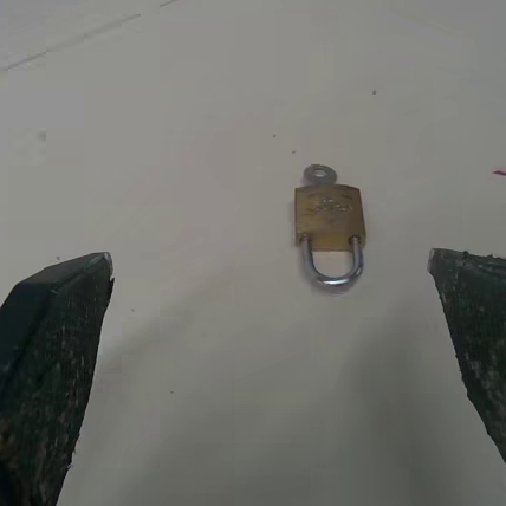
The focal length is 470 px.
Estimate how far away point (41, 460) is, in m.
0.066
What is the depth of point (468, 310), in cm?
8.7
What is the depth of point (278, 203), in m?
0.184
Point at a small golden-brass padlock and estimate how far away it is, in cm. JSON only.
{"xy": [330, 216], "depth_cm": 16.5}
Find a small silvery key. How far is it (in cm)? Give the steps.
Pixel: (320, 175)
Edge pixels: (304, 174), (336, 174)
Size in pixels = 336 − 304 = 32 px
Physical size ≈ 1.3 cm
Distance = focal length × physical size / size in pixels = 470 × 1.3 / 32 = 19.1 cm
